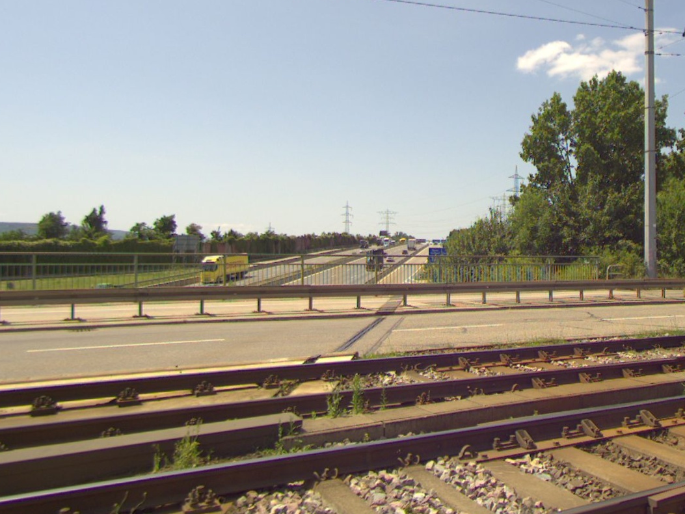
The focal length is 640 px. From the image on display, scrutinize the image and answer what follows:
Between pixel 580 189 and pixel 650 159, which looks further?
pixel 580 189

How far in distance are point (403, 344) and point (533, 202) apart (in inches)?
845

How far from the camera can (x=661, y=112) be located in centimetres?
3059

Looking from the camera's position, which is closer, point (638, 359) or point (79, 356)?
point (638, 359)

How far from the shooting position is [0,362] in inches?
386

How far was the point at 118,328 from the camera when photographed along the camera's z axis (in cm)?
1437

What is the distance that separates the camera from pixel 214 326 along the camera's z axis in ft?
47.5

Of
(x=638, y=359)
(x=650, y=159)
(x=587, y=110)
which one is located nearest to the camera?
(x=638, y=359)

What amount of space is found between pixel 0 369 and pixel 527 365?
6.88m

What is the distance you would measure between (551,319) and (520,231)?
15032 millimetres

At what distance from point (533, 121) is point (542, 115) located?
0.53 metres

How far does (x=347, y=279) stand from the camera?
21.0 metres

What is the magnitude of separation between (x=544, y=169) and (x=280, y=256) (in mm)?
18479

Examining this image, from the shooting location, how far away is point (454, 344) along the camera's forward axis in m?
10.8

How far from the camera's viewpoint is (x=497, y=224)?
102 feet

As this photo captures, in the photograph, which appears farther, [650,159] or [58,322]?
[650,159]

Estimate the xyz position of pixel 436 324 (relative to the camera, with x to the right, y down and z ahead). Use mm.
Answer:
(2140, 1446, 14229)

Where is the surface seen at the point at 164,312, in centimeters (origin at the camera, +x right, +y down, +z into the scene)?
(-425, 129, 1656)

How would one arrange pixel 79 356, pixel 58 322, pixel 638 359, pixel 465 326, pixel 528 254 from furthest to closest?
pixel 528 254
pixel 58 322
pixel 465 326
pixel 79 356
pixel 638 359

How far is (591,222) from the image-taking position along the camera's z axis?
27957mm

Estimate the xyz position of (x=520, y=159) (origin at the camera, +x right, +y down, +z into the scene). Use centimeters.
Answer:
(964, -510, 3353)

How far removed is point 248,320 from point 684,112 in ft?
102

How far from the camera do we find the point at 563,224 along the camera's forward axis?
29.6 m
